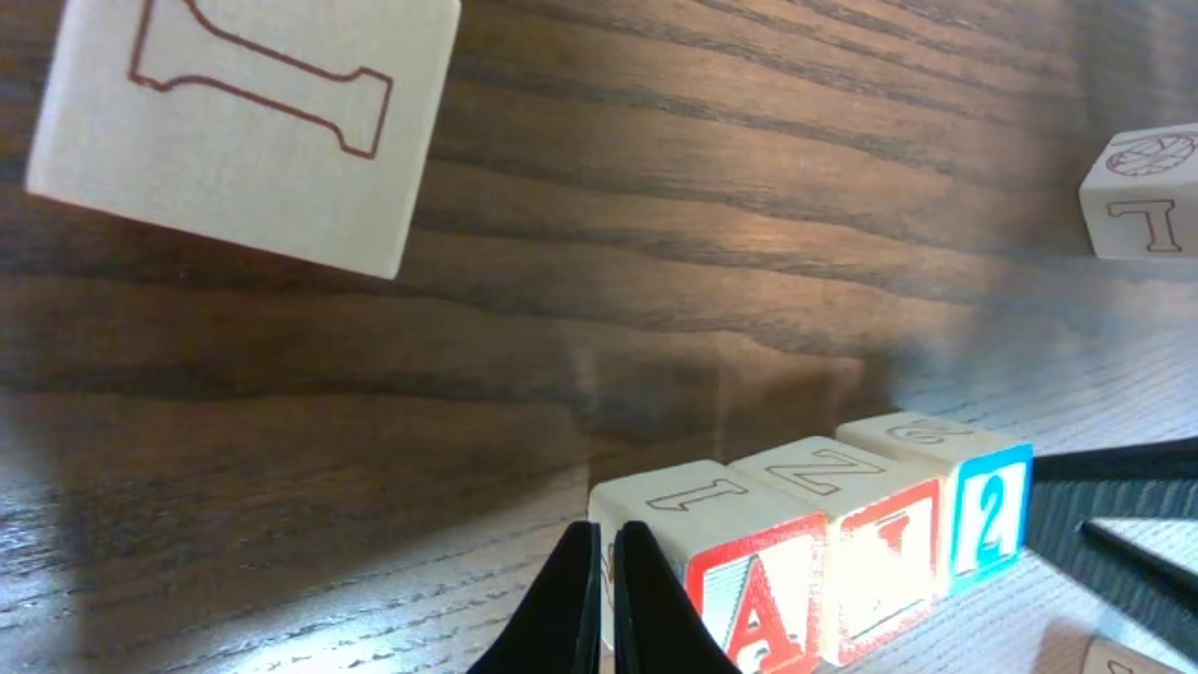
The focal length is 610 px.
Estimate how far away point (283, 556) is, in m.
0.088
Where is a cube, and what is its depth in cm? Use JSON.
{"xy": [738, 534], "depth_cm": 9.2}
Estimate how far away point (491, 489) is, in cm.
10.3
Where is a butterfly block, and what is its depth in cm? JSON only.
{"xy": [1137, 193], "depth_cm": 17.5}
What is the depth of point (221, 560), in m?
0.084
